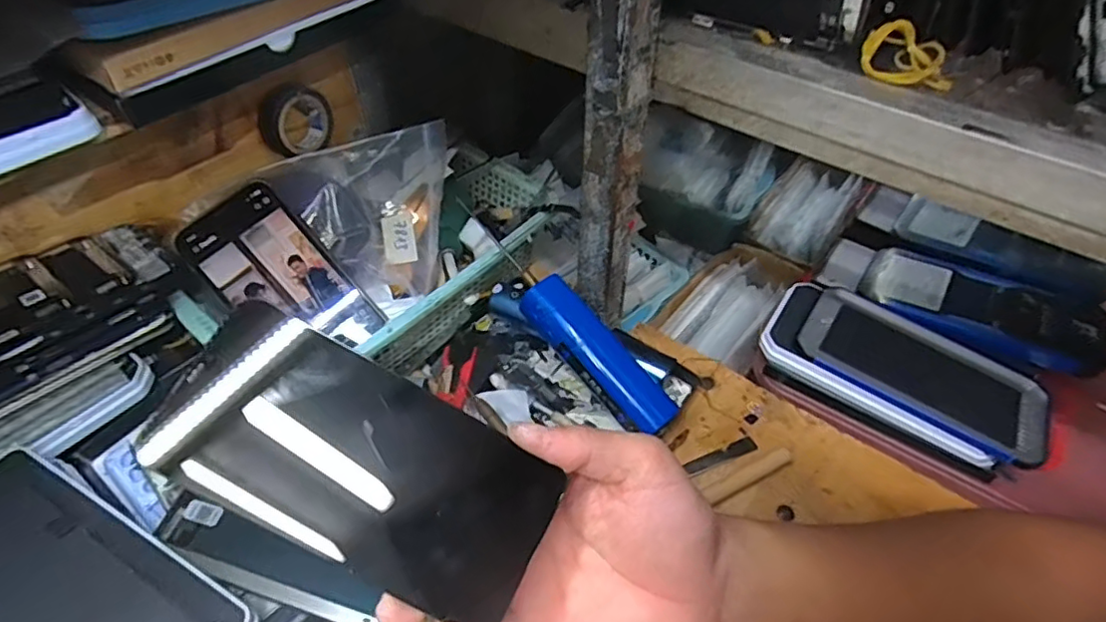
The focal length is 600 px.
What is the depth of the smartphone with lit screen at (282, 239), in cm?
42.0
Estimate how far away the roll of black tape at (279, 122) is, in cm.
48.0
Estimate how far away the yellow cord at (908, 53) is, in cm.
30.8
